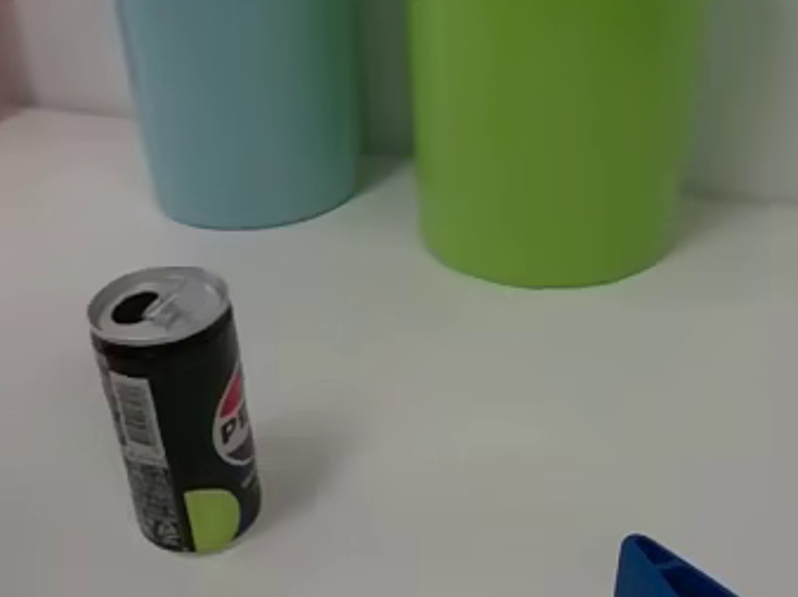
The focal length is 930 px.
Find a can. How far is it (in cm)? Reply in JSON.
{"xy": [171, 364], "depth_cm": 31.9}
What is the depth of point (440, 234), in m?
0.540
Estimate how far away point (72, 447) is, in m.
0.434
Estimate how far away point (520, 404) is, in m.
0.427
